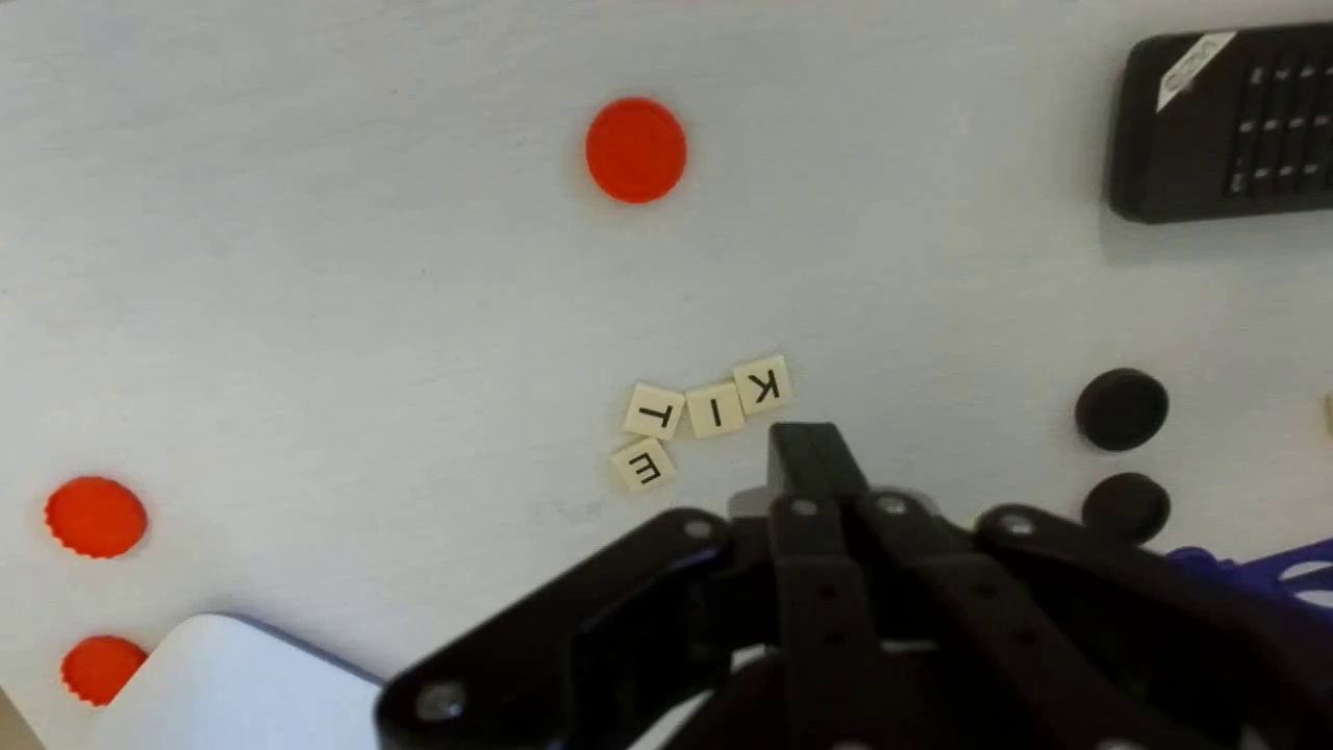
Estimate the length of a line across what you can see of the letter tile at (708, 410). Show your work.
Real size ≈ 2.0 cm
Opposite edges: (687, 416), (740, 403)
Size in the image = √((740 - 687)² + (416 - 403)²) = 55 px
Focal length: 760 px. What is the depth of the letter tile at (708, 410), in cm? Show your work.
Depth = focal length · real size / size in the image = 760 · 2.0 / 55 = 27.6 cm
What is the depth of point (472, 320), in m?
0.266
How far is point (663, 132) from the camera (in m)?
0.243
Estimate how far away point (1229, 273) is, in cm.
27.0
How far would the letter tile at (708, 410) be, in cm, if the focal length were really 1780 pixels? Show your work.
Depth = focal length · real size / size in the image = 1780 · 2.0 / 55 = 64.7 cm
